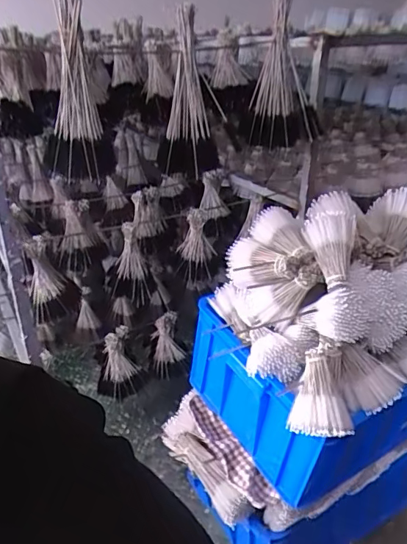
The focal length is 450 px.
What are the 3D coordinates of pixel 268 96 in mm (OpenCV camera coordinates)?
(152, -411, 1060)

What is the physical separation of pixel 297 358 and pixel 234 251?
0.236 metres

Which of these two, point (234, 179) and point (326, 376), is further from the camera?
point (234, 179)

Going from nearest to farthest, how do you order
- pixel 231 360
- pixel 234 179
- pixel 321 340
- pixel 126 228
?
pixel 321 340 → pixel 231 360 → pixel 126 228 → pixel 234 179

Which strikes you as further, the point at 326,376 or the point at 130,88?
the point at 130,88

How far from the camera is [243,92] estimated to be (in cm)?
114.4

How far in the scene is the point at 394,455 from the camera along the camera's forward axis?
106.3 centimetres

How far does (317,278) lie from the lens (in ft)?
2.750

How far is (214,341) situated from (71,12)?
68.4 centimetres

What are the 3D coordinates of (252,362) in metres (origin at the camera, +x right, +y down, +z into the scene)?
(0.090, 0.166, 0.844)

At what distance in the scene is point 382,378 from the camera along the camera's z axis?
81.4cm

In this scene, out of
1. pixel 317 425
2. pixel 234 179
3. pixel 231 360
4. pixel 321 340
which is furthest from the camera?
pixel 234 179

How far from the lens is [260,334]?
2.968 ft

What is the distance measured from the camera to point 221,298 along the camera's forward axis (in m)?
0.995

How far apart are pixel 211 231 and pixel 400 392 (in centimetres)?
89.2

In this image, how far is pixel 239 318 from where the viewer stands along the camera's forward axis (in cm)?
94.8

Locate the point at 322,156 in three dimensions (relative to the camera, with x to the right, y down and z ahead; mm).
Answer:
(451, -437, 1728)

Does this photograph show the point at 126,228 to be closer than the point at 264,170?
Yes

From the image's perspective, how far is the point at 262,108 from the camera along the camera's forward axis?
106.6 cm

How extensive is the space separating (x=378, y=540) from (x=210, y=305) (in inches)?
30.27

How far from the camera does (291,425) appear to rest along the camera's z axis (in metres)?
0.753

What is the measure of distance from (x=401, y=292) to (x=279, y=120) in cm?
49.7

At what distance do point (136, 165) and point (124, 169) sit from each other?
0.054m
